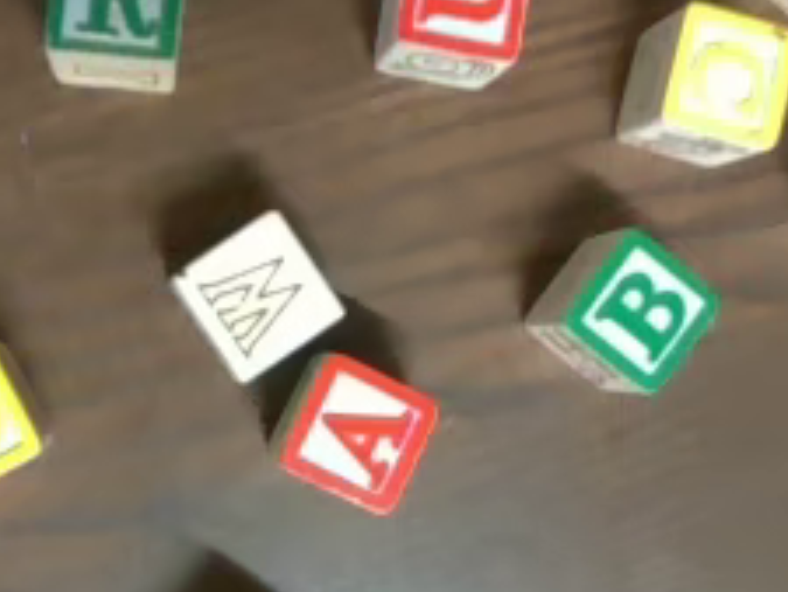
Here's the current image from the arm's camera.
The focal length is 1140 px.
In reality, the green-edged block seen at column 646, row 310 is 29 millimetres wide.
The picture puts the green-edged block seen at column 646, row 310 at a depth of 273 millimetres.
